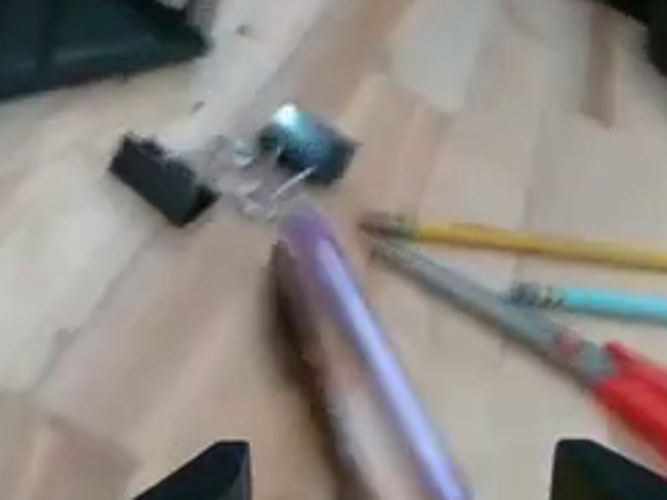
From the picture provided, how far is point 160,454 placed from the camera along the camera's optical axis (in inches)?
8.71

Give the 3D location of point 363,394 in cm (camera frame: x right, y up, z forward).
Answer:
(0.9, -4.4, 26.7)

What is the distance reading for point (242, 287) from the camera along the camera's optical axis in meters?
0.280

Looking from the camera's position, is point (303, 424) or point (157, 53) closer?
point (303, 424)

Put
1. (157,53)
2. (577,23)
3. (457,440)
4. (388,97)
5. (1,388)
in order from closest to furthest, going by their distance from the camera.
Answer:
(1,388) → (457,440) → (157,53) → (388,97) → (577,23)

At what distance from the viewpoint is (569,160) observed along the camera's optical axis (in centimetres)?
45.2

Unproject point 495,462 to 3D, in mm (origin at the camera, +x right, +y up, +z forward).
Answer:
(50, -66, 268)

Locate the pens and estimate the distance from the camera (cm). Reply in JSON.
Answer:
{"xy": [402, 394], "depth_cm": 26.5}

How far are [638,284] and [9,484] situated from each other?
0.283 meters

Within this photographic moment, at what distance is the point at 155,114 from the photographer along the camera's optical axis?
13.02 inches

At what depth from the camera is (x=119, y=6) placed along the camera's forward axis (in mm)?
357

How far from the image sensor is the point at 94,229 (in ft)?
0.894

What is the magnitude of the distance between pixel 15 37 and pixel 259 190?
9.9 cm

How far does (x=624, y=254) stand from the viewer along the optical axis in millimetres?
394

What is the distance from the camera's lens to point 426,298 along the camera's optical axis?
0.317 m

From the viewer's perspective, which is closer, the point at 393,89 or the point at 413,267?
the point at 413,267

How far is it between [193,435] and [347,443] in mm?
45

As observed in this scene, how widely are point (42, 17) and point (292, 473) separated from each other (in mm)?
197
